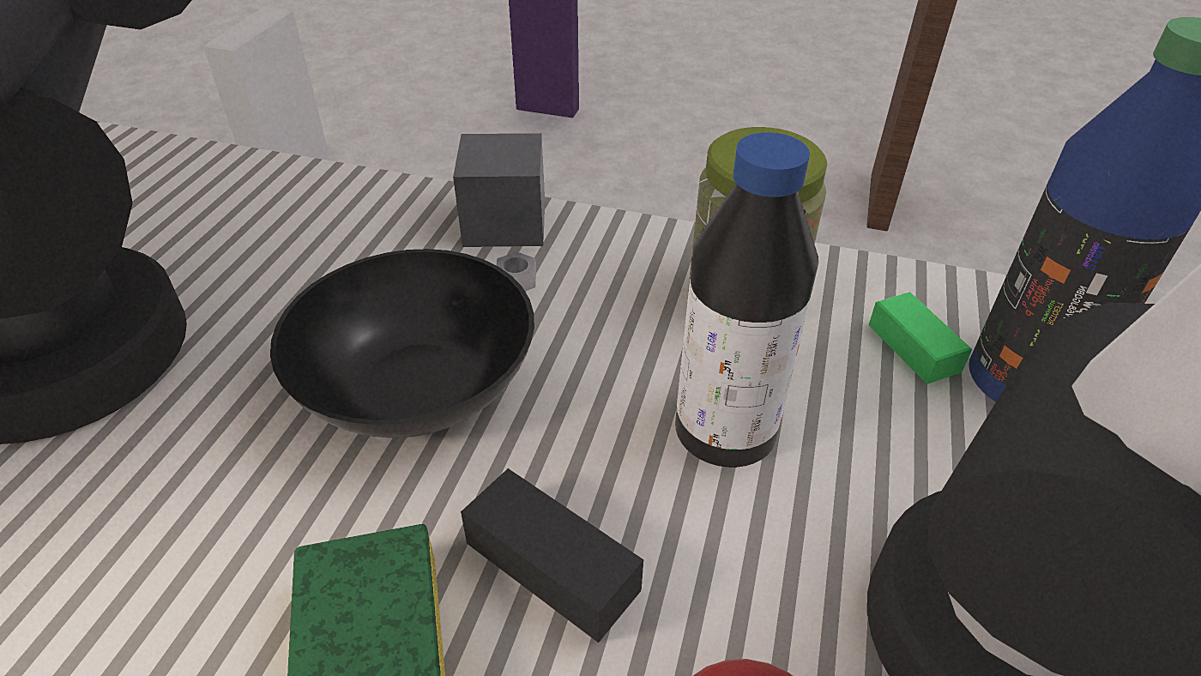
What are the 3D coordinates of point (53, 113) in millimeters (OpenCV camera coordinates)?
(-258, -106, 382)

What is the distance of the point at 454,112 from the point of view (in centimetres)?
235.1

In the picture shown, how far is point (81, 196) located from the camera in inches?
16.03

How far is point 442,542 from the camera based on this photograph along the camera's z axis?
1.304ft

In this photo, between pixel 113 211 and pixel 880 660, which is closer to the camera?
pixel 880 660

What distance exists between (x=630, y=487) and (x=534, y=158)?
0.813ft

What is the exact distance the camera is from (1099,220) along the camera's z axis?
37.8cm

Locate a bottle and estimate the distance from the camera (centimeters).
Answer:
(1106, 210), 37.3 centimeters

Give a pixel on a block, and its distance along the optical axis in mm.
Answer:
(553, 553), 363 mm

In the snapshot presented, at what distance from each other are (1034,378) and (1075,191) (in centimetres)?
14.2

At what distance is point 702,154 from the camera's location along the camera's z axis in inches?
86.05

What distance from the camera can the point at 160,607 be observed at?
371mm

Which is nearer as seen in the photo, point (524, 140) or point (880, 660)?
point (880, 660)

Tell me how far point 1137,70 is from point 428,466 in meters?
2.956

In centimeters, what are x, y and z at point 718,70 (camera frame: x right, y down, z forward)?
(37.4, -84.7, 256.5)

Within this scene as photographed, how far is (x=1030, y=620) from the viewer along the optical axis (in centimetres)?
27.7

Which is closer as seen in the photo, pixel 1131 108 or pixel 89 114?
pixel 1131 108

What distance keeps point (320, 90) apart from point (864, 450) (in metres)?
2.381

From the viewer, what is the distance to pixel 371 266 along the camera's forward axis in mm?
492
